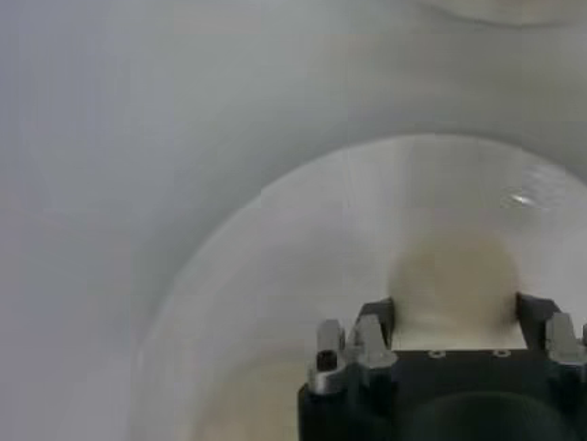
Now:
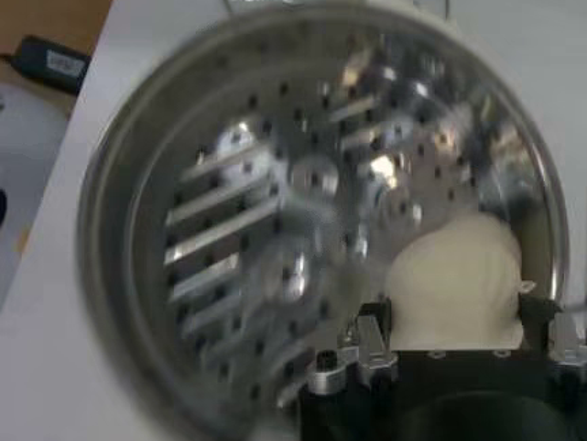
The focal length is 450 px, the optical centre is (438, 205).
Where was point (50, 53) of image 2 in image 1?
out of view
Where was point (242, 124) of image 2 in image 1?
out of view
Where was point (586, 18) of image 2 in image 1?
out of view
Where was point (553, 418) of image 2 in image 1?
on the gripper
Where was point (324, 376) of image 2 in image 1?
on the gripper
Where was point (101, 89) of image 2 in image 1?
out of view
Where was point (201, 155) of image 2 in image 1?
out of view
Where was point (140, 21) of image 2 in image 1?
out of view
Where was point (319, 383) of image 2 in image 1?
on the gripper
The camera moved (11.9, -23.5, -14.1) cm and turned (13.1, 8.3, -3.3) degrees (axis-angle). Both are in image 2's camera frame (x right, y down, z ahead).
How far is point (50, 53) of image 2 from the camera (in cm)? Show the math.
Match in image 1: out of view, so can't triangulate
Depth by eye ≈ 102.7 cm
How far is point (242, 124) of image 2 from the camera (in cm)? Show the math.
Match in image 1: out of view, so can't triangulate
Depth by eye ≈ 32.6 cm
